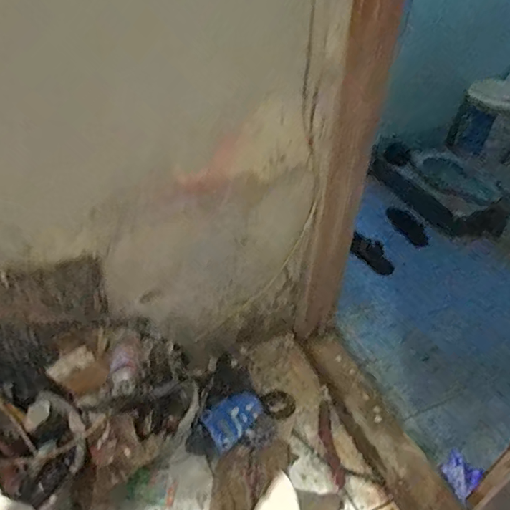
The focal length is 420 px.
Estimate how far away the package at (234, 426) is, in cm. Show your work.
Endpoints: (208, 435), (261, 402)
Real span ≈ 16.8 cm
Span in the image = √((261 − 208)² + (435 − 402)²) = 62 px
Distance from the camera = focal length × real span / span in the image = 420 × 16.8 / 62 = 113.8 cm
